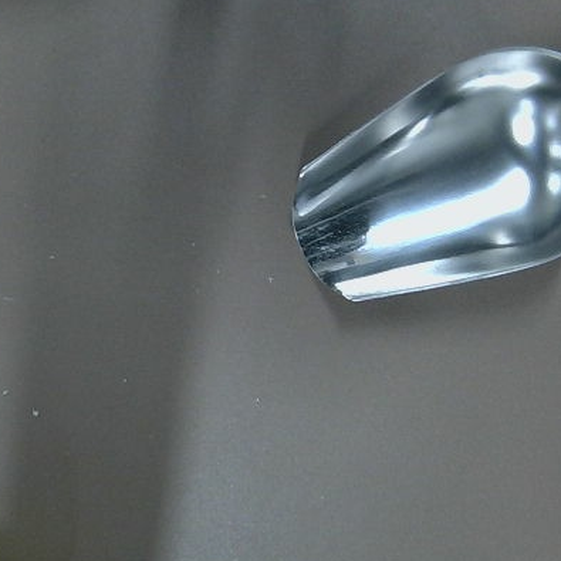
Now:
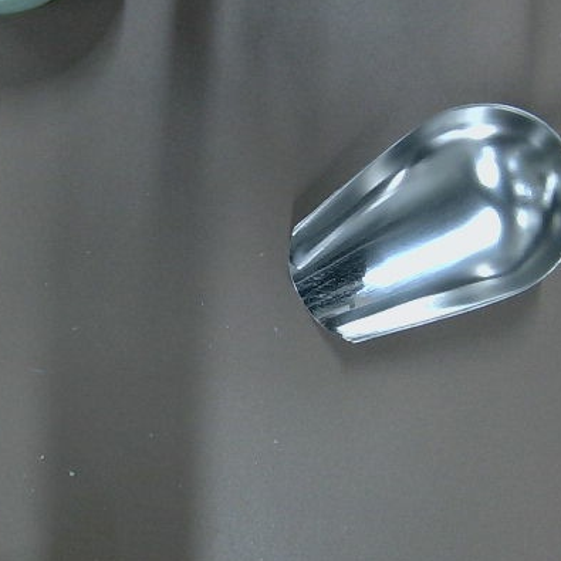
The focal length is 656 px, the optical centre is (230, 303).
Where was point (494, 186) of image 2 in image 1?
[528, 144]
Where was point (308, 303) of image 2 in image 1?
[309, 254]
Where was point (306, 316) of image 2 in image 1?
[305, 268]
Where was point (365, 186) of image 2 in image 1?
[383, 132]
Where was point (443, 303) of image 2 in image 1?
[455, 268]
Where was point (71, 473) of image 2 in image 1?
[35, 413]
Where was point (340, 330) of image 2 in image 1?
[339, 286]
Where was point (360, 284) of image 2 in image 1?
[365, 239]
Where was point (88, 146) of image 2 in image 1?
[84, 57]
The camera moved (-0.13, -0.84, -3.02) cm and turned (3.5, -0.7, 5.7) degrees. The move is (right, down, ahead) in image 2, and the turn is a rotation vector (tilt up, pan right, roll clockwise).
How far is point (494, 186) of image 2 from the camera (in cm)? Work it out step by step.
Same point in image 1: (528, 144)
Lens distortion: small
Without the rotation = (528, 144) rotated by (-3.5, 0.7, -5.7) degrees = (518, 156)
Disparity in y = 156 - 186 = -30 px
Pixels from centre = 156 - 303 = -147 px
Depth = (focal length * move down - pixels from centre * move ahead) / disparity = (656 * (-0.84) - (-147) * (-3.02)) / (-30) = (-551.04 - 443.94) / (-30) = -994.98 / (-30) = 33.2 cm
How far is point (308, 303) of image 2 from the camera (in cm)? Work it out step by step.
Same point in image 1: (309, 254)
Lens distortion: small
Without the rotation = (309, 254) rotated by (-3.5, 0.7, -5.7) degrees = (314, 286)
Disparity in y = 286 - 303 = -17 px
Pixels from centre = 286 - 303 = -17 px
Depth = (focal length * move down - pixels from centre * move ahead) / disparity = (656 * (-0.84) - (-17) * (-3.02)) / (-17) = (-551.04 - 51.34) / (-17) = -602.38 / (-17) = 35.4 cm
